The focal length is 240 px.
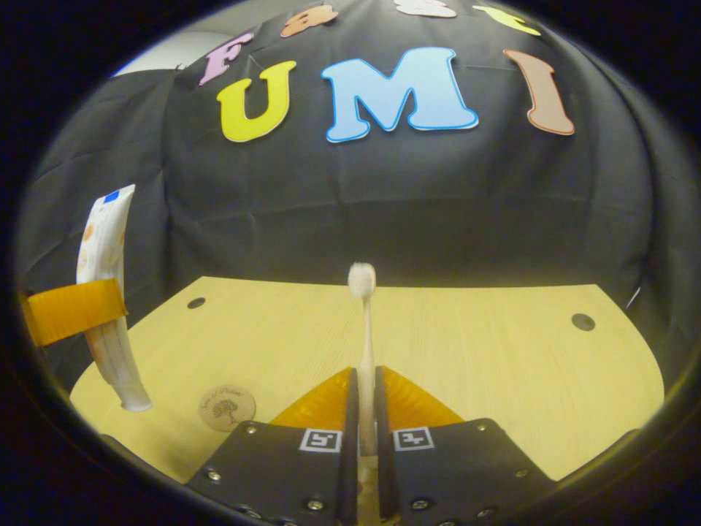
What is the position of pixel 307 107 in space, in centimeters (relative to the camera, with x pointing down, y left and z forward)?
(-47.7, 12.7, 49.3)

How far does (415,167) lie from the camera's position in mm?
480

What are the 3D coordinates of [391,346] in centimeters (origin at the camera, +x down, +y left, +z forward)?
(14.0, -6.0, 32.3)

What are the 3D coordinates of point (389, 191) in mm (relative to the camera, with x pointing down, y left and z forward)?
(-192, -90, 527)

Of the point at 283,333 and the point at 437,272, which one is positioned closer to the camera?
the point at 283,333

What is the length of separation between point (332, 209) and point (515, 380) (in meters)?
0.570

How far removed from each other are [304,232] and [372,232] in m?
0.189

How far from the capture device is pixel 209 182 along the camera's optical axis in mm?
640

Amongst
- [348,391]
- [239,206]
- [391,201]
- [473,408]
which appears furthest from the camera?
[239,206]

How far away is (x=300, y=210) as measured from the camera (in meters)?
0.616

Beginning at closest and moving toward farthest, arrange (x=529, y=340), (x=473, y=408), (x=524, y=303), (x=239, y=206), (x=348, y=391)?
(x=348, y=391)
(x=473, y=408)
(x=529, y=340)
(x=524, y=303)
(x=239, y=206)

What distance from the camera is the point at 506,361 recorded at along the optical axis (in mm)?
241

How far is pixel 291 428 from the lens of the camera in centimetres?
6.6

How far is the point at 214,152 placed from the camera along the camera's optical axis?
0.588 metres

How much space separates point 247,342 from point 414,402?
0.355 metres

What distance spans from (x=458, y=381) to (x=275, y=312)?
36.2 cm

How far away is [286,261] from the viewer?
0.687m

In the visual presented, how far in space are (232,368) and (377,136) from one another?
1.989ft

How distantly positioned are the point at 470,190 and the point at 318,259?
44.9cm

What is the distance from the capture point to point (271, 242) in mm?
675

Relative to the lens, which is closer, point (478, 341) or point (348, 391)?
point (348, 391)

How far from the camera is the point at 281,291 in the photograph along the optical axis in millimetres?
537

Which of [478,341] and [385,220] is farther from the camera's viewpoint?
[385,220]
